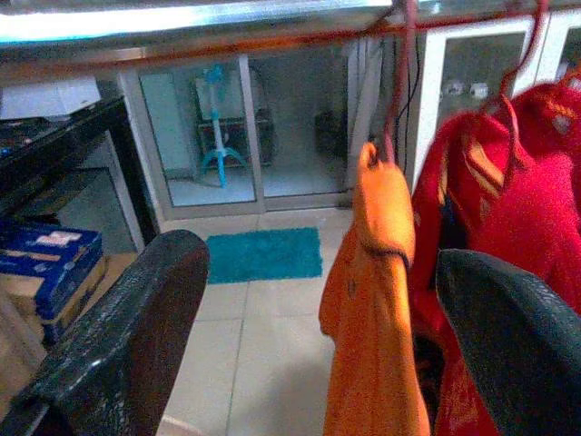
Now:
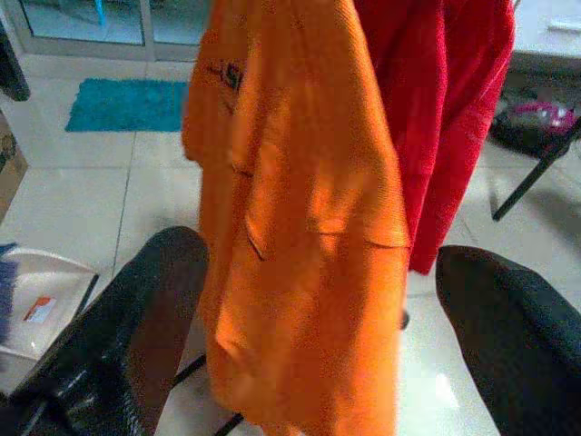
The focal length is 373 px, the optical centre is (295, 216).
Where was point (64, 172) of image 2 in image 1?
hidden
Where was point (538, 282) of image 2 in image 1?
on the gripper
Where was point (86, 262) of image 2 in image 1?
[203, 424]
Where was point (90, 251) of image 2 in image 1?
[207, 410]
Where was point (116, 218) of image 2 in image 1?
[231, 373]
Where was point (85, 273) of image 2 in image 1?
out of view
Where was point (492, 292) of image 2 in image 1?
on the gripper
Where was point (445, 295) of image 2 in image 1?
on the gripper
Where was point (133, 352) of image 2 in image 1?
on the gripper
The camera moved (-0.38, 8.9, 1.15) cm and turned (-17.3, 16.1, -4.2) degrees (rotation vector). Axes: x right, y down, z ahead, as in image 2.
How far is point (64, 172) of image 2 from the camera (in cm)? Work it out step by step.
Match in image 1: hidden, so can't triangulate
Depth ~ 103.2 cm
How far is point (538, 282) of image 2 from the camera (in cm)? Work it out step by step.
Match in image 1: it moves with the camera, so can't triangulate
Depth ~ 7.3 cm
